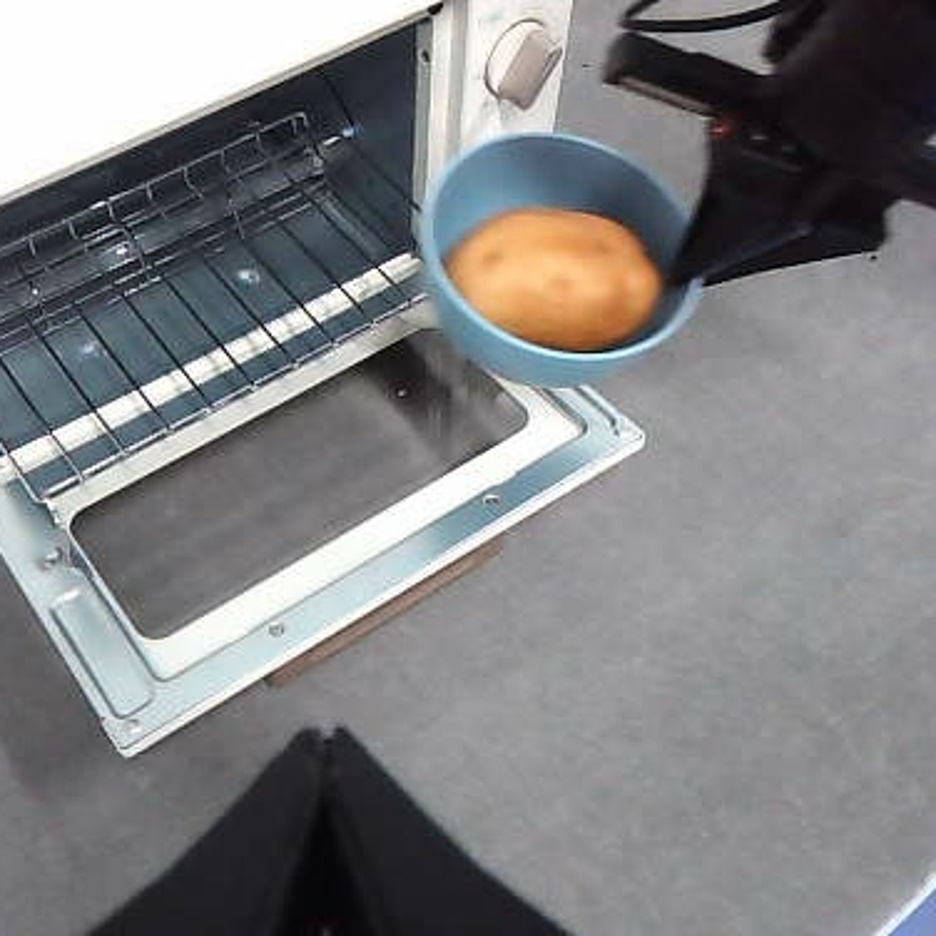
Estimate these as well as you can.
How far sideways must you move the gripper to be aligned with the bowl located at <504, 342>?
1) right: 7.5cm 2) left: 7.5cm
1
What left-right and up-down translation of the end effector aligns it with the potato located at <553, 277>, leaving depth alone?
1) right: 9.8cm, up: 0.7cm 2) left: 9.8cm, up: 0.7cm
1
what's the side-to-side gap from the fingers to the oven located at <133, 90>
1) right: 7.6cm 2) left: 7.6cm
2
